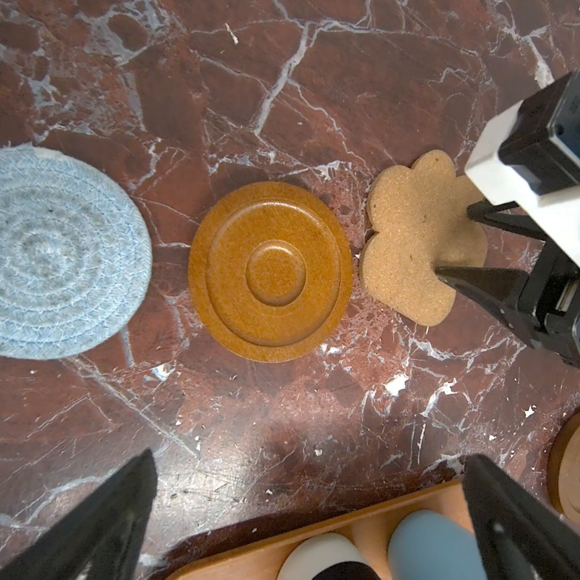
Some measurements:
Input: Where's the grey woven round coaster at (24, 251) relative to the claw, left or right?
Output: Left.
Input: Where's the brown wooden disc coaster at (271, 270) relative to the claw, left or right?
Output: Left.
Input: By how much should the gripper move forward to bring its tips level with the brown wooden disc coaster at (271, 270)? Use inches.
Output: 5.4 inches.
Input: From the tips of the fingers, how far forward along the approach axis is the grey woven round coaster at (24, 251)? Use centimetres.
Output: 10.2 centimetres.
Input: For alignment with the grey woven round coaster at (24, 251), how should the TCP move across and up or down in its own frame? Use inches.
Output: 5.8 inches to the left, 1.1 inches up.
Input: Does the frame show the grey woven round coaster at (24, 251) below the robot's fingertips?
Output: No.
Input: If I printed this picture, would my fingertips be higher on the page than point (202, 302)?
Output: No.
